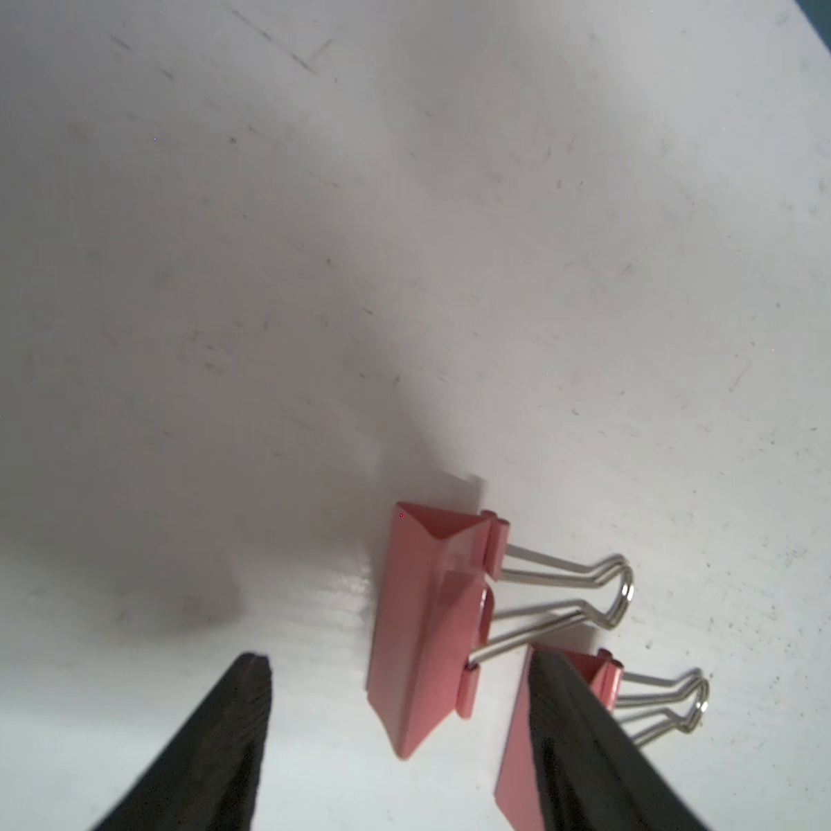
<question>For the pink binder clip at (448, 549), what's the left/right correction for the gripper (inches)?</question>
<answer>About 0.4 inches to the right.</answer>
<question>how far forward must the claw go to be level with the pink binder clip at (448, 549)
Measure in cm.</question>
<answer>1.5 centimeters ahead.</answer>
